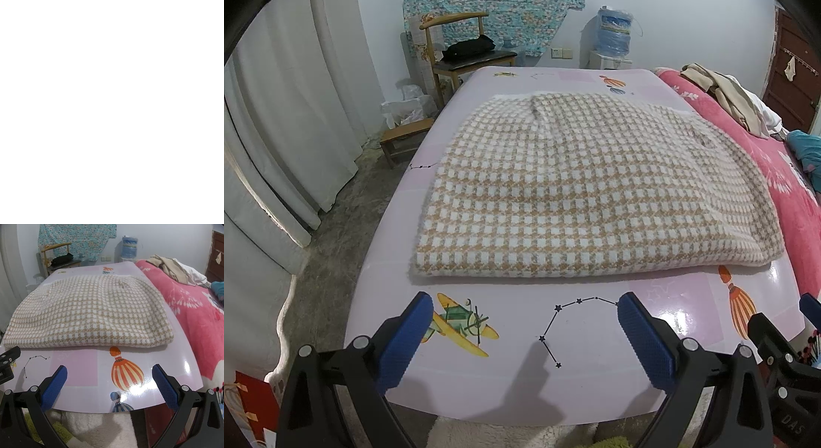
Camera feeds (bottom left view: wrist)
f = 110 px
Give the depth of the spot at pixel (x=26, y=347) relative to the camera.
(1) 17.7 centimeters
(2) 27.9 centimeters
(1)
Give the depth of the spot at pixel (x=189, y=345) relative to the camera.
(1) 13.4 centimeters
(2) 19.9 centimeters
(2)
Give the depth of the spot at pixel (x=81, y=321) relative to the camera.
(1) 18.5 centimeters
(2) 39.7 centimeters
(3) 85.3 centimeters
(1)
Give the depth of the spot at pixel (x=126, y=384) relative to the camera.
(1) 10.9 centimeters
(2) 15.5 centimeters
(2)
